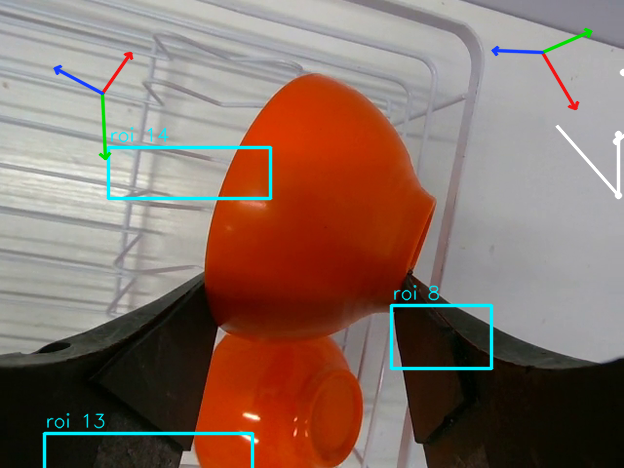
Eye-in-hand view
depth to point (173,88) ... 282 millimeters
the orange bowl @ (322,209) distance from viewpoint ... 116 millimeters
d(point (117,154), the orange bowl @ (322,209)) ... 226 millimeters
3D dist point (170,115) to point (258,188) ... 211 millimeters
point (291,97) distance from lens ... 122 millimeters
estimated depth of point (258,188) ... 110 millimeters
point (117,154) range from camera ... 279 millimeters
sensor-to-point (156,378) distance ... 92 millimeters
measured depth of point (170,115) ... 284 millimeters
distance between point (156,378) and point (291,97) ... 89 millimeters
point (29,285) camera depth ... 272 millimeters
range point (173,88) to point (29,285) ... 176 millimeters
